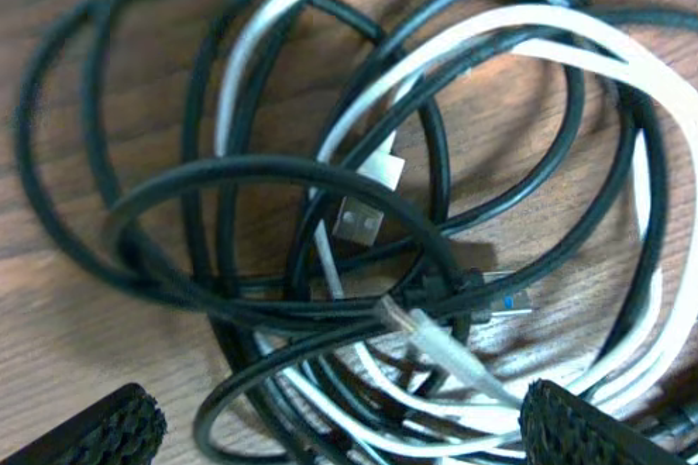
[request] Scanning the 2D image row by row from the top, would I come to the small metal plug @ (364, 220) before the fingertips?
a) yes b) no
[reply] a
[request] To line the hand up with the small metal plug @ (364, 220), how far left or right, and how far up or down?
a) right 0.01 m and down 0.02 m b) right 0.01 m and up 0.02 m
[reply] b
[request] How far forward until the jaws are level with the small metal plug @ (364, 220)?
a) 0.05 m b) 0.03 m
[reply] a
